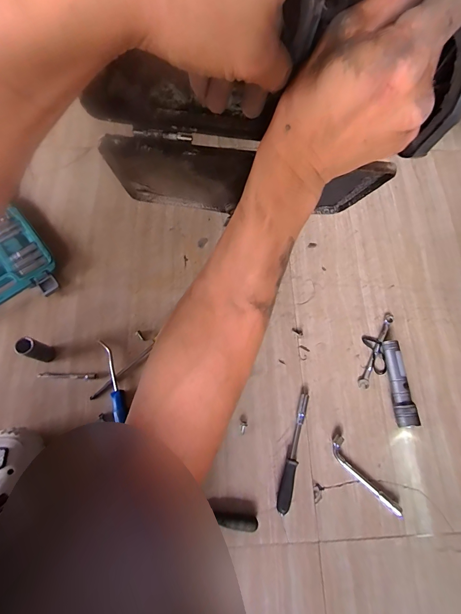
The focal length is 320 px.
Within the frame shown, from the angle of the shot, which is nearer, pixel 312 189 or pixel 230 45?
pixel 230 45

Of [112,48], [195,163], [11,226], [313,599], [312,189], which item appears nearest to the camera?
[112,48]

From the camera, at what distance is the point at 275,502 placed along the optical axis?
0.499 meters

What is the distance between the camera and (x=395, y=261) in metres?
0.664

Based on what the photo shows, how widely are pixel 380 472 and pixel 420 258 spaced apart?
429 millimetres

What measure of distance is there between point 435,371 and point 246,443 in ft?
1.229

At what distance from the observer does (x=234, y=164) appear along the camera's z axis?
264 mm

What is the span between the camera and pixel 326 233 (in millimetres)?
682

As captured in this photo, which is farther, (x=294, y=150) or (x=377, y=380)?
(x=377, y=380)

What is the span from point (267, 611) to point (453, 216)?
2.678ft

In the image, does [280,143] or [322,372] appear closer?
[280,143]

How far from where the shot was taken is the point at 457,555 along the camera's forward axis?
453 mm

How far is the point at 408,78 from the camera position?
0.155 m

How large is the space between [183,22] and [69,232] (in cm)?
59.9

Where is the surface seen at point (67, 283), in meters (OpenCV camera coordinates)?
(-0.316, -0.045, 0.619)

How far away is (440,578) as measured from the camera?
16.29 inches

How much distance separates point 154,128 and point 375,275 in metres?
0.545

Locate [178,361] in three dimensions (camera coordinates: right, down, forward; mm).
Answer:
(-37, 39, 229)

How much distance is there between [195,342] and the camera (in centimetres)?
22.7

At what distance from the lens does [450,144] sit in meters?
0.760

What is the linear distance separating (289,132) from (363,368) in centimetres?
49.2

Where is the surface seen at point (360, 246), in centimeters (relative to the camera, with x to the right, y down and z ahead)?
(27.5, -12.8, 67.5)

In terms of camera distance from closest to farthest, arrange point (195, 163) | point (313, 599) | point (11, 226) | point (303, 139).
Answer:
point (303, 139) → point (195, 163) → point (313, 599) → point (11, 226)
